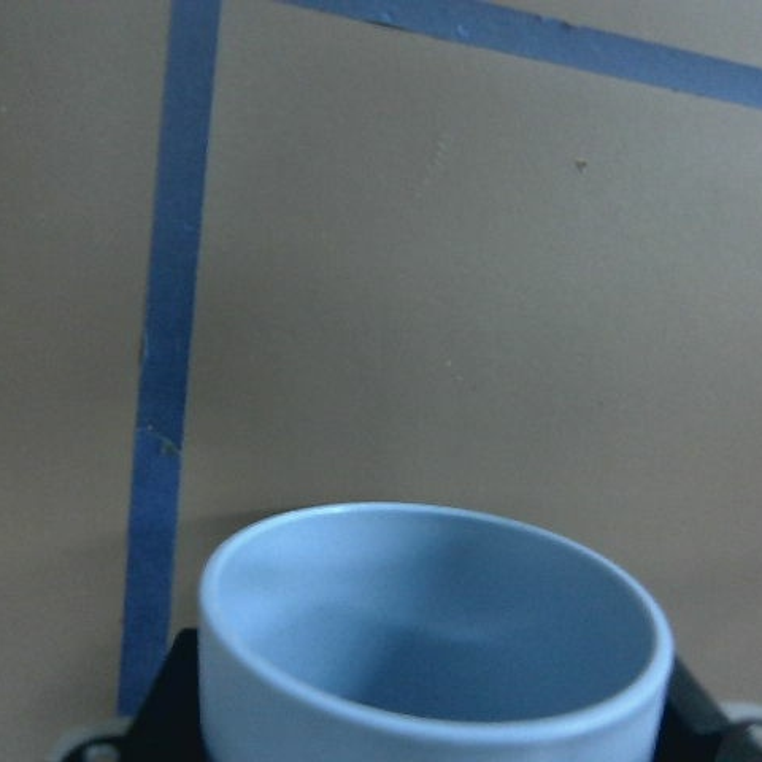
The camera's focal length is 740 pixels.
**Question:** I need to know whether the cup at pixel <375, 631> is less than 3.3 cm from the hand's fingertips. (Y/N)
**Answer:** Y

